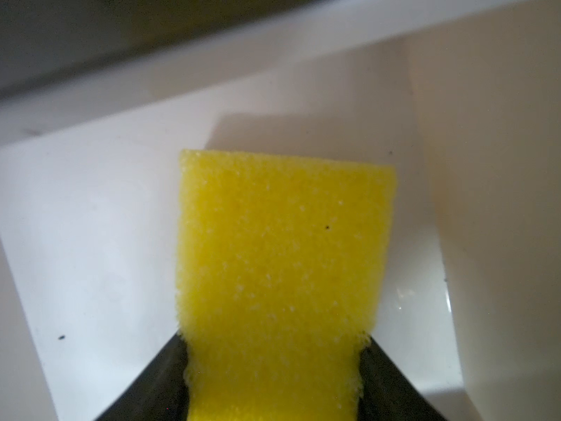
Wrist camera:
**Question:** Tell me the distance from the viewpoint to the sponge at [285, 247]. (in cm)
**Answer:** approx. 7.9 cm

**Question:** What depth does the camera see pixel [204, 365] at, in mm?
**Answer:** approx. 80 mm

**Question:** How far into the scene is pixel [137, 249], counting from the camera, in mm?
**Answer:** approx. 99 mm

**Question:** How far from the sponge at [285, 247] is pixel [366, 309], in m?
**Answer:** approx. 0.034 m

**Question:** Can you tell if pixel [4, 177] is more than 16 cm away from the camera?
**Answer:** no

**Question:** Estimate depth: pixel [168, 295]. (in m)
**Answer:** approx. 0.102 m

